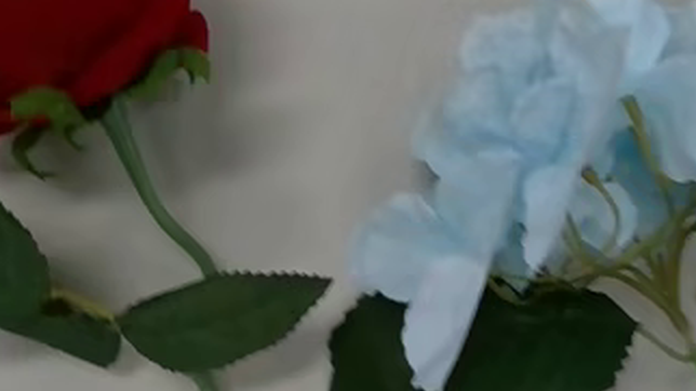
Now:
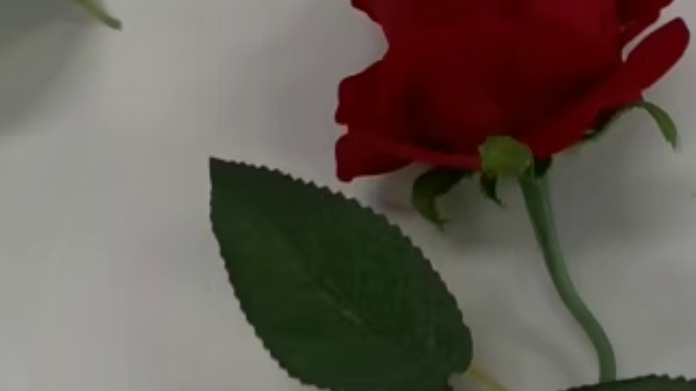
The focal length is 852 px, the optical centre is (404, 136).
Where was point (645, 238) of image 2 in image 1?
[245, 167]
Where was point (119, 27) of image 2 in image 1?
out of view
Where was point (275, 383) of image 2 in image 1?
out of view
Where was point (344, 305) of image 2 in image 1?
out of view
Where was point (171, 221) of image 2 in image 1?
out of view
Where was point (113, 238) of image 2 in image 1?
out of view
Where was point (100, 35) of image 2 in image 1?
out of view
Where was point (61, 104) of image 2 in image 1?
out of view
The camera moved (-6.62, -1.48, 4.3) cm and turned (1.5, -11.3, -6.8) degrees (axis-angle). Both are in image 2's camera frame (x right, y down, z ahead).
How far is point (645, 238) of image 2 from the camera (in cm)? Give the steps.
Match in image 1: (245, 167)
Lens distortion: small
Corrected for the turn = (245, 167) rotated by (-1.5, 11.3, 6.8) degrees = (411, 180)
Disparity in x = 411 - 645 = -234 px
Pixels from centre = 411 - 404 = 7 px
Depth = (focal length × move right - pixels from centre × move ahead) / disparity = (852 × (-6.62) - 7 × 4.3) / (-234) = (-5640.24 - 30.1) / (-234) = -5670.34 / (-234) = 24.2 cm
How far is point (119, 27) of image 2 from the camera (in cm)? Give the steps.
Match in image 1: out of view, so can't triangulate
Estimated depth ≈ 24.4 cm
